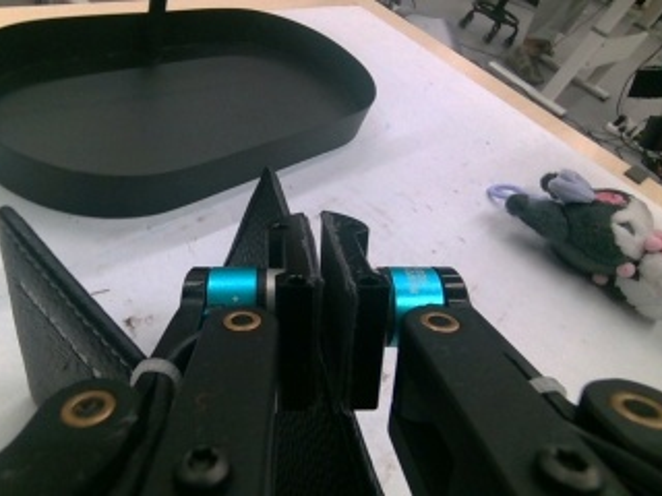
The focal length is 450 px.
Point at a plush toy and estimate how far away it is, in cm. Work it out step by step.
Position in the image: (594, 222)
Opposite edges: (589, 273), (640, 200)
Apparent size = √((640 − 589)² + (273 − 200)²) = 89 px
Physical size ≈ 5.7 cm
Depth = focal length × physical size / apparent size = 450 × 5.7 / 89 = 28.8 cm
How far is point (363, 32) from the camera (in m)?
0.519
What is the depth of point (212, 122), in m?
0.313
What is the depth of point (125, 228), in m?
0.232
